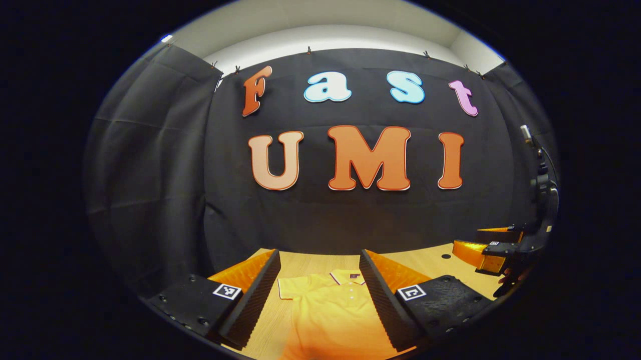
Of the point at <205, 111> and the yellow short-sleeved polo shirt located at <328, 305>, the camera is farther from the point at <205, 111>.
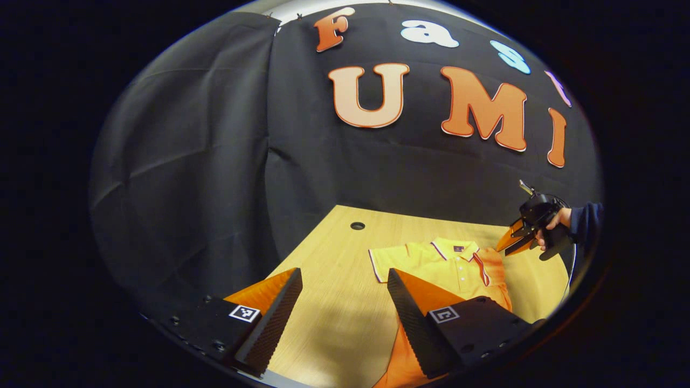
Of the point at <333, 175> and the pale wooden table located at <329, 302>, the camera is farther from the point at <333, 175>.
